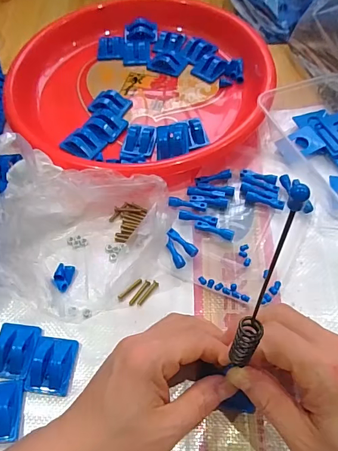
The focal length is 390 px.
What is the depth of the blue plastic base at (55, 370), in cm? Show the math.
Edges: (58, 338), (45, 394)
Physical size ≈ 4.6 cm
Size in the image = √((58 − 45)² + (394 − 338)²) = 57 px
Distance = focal length × physical size / size in the image = 390 × 4.6 / 57 = 31.5 cm
